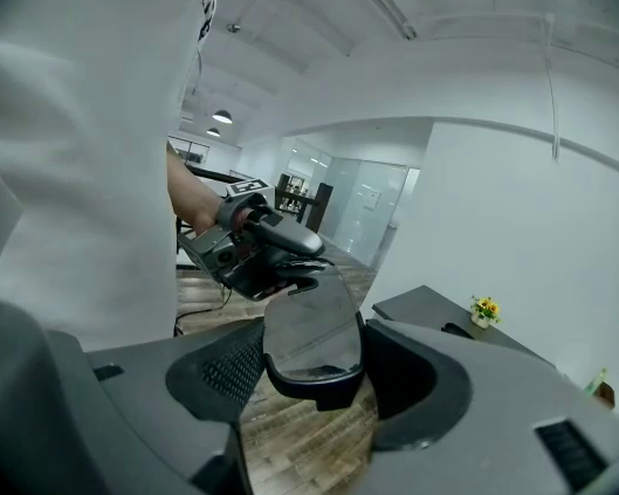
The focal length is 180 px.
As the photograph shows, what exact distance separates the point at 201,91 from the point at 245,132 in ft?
5.667

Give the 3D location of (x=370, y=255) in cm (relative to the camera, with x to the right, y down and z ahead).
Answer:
(125.1, 18.0, 353.7)

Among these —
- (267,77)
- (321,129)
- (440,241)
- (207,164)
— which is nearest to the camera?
(440,241)

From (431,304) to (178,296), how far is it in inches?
73.69

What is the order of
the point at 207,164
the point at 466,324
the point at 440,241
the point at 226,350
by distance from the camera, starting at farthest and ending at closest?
the point at 207,164 → the point at 440,241 → the point at 466,324 → the point at 226,350

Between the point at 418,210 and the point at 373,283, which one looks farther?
the point at 373,283

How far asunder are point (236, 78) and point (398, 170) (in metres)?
4.242

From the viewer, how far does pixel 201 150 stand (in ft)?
14.933

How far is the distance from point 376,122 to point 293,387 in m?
2.240

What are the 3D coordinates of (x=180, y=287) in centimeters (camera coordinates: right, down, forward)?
(-116.3, 37.9, 140.4)

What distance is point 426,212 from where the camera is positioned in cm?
123.7

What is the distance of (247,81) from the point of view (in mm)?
3031

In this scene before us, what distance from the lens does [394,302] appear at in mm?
840

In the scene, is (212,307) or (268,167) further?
(268,167)

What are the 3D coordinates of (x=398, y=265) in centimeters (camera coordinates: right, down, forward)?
(75.6, 15.9, 141.6)

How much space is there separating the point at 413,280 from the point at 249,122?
18.831 feet

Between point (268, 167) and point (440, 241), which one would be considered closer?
point (440, 241)

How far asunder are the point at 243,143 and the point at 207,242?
5.542 meters

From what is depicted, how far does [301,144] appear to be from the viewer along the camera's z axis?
411.2 centimetres

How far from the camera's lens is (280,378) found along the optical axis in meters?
0.090

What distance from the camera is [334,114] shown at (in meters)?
2.058

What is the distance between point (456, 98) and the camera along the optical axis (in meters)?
0.896

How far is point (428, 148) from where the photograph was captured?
46.70 inches
